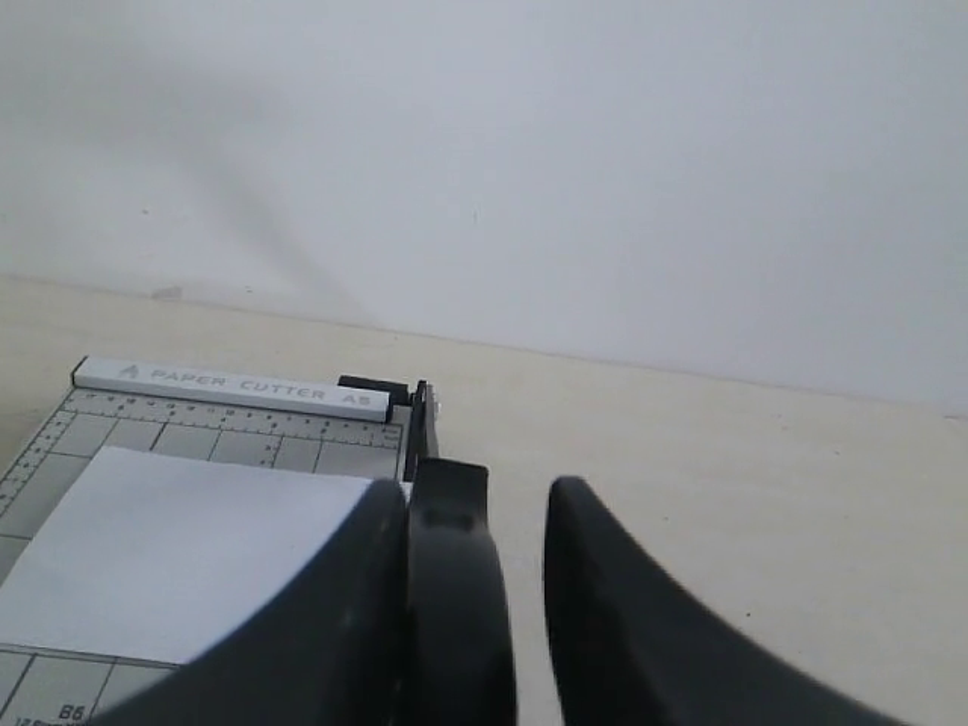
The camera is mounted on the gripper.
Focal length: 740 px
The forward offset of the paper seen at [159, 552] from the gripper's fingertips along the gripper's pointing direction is 6.4 inches.
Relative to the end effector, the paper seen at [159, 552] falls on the left.
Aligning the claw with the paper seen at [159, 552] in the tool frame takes 5.2 inches to the left and 4.9 inches down.
